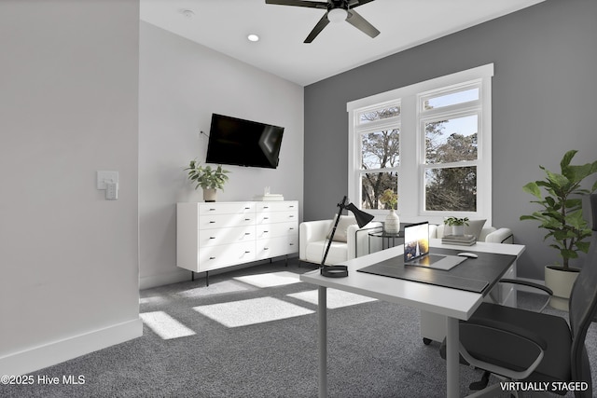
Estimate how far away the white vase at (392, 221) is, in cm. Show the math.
Opposite edges: (392, 208), (392, 233)
True size ≈ 32.7 cm
Apparent size = 233 − 208 = 25 px
Focal length ≈ 310 px
Distance from the camera = focal length × true size / apparent size = 310 × 32.7 / 25 = 405.5 cm
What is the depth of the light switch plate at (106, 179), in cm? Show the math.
Opposite edges: (96, 180), (118, 180)
True size ≈ 16.3 cm
Apparent size = 118 − 96 = 22 px
Distance from the camera = focal length × true size / apparent size = 310 × 16.3 / 22 = 229.7 cm
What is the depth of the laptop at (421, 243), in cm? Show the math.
Opposite edges: (403, 258), (466, 258)
True size ≈ 35.4 cm
Apparent size = 466 − 403 = 63 px
Distance from the camera = focal length × true size / apparent size = 310 × 35.4 / 63 = 174.2 cm
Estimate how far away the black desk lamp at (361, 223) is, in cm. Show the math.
Opposite edges: (357, 207), (326, 276)
True size ≈ 36.9 cm
Apparent size = √((357 − 326)² + (276 − 207)²) = 76 px
Distance from the camera = focal length × true size / apparent size = 310 × 36.9 / 76 = 150.5 cm
